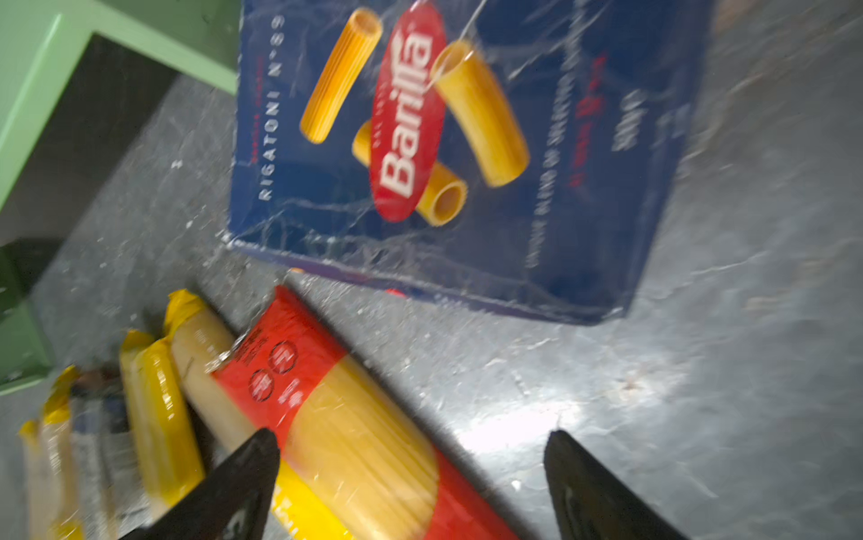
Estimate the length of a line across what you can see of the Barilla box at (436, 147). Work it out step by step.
True size ~ 20.1 cm
Opposite edges: (236, 134), (676, 164)
Size in pixels = sqrt((676 - 236)**2 + (164 - 134)**2) = 441 px
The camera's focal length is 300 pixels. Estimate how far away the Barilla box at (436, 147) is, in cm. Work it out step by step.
Distance from the camera = focal length * true size / size in pixels = 300 * 20.1 / 441 = 13.7 cm
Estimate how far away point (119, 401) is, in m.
0.31
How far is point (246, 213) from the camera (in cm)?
16.8
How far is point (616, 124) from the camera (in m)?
0.11
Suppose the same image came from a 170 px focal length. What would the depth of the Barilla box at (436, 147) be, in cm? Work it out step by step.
Distance from the camera = focal length * true size / size in pixels = 170 * 20.1 / 441 = 7.7 cm
